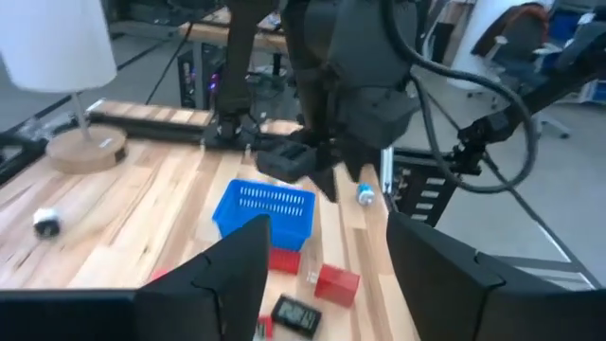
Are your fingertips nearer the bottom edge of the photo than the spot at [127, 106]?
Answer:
Yes.
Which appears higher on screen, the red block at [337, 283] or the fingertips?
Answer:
The fingertips.
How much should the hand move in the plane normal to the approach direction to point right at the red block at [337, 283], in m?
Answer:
Right 0.034m, down 0.232m.
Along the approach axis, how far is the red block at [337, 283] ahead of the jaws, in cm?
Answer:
25.0cm.
